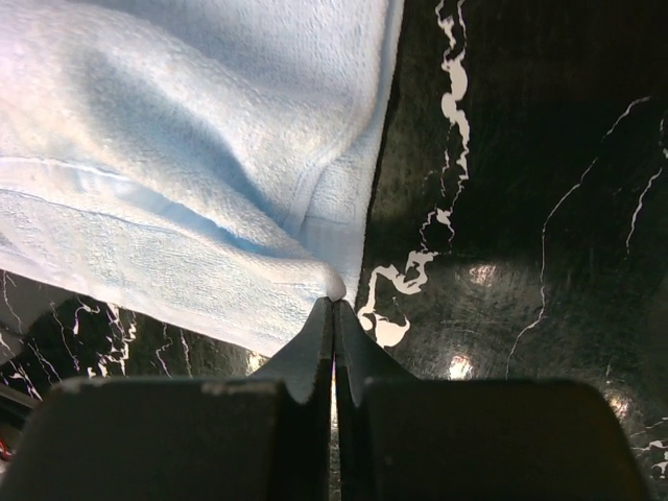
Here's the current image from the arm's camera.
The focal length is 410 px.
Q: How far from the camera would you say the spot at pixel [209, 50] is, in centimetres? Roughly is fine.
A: 15
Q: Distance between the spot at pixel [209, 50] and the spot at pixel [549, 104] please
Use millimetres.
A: 115
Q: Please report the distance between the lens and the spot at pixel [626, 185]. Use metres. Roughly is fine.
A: 0.12
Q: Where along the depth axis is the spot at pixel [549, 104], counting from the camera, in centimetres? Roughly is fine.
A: 12
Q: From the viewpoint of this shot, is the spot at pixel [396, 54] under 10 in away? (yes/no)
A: Yes.
